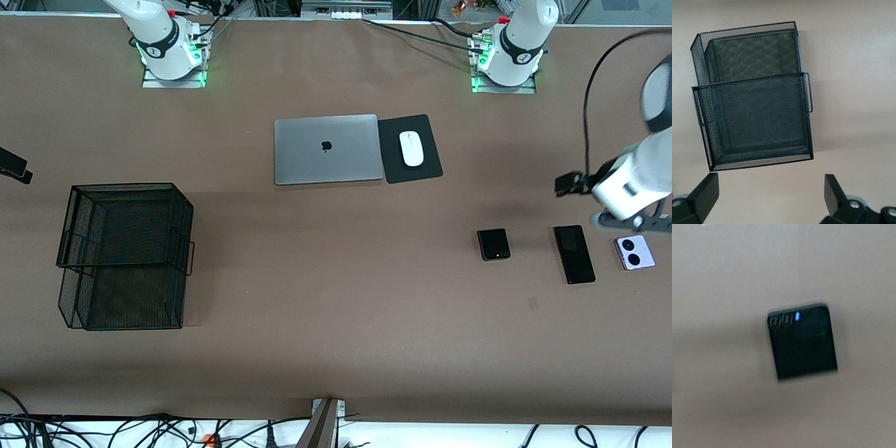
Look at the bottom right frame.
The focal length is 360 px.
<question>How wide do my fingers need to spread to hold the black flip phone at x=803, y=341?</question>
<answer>69 millimeters</answer>
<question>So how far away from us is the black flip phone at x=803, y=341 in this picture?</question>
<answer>411 millimeters</answer>
